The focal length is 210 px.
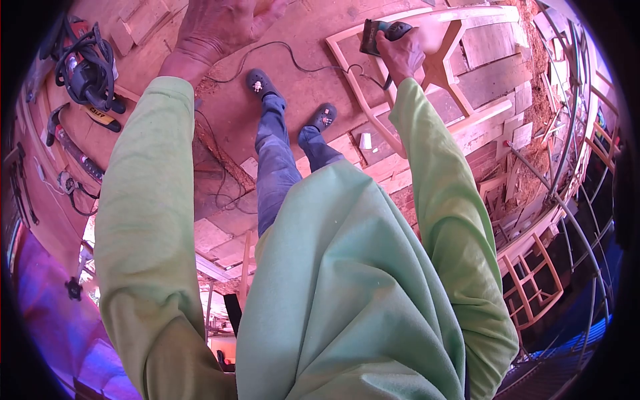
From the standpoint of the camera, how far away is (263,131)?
785 mm

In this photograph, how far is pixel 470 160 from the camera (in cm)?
158.3

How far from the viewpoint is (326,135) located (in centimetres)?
122.0

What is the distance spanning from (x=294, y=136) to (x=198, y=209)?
1075mm

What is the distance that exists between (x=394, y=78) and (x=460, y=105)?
0.655 metres

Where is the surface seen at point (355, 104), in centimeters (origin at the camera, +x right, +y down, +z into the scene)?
(22.8, -56.1, 112.3)

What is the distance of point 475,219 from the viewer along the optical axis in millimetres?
197

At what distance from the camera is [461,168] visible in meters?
0.225

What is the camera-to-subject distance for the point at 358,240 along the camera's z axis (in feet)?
0.599

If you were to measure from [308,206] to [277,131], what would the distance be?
0.694 meters

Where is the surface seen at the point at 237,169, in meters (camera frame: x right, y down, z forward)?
(-0.550, -0.197, 1.337)

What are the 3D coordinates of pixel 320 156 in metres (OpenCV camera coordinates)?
(0.015, -0.191, 0.927)

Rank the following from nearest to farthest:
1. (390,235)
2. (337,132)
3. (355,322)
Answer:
1. (355,322)
2. (390,235)
3. (337,132)

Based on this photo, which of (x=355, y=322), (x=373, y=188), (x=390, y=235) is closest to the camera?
(x=355, y=322)

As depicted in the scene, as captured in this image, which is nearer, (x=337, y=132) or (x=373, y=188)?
(x=373, y=188)

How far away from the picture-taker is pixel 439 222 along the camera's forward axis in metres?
0.225

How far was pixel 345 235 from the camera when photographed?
0.612 ft

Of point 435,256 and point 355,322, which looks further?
point 435,256

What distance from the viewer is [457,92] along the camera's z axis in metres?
0.683

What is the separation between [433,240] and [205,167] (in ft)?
4.596

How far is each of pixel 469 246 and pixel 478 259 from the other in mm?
20

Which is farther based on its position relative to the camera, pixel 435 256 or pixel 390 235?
pixel 435 256

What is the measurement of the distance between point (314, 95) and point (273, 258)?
42.85 inches
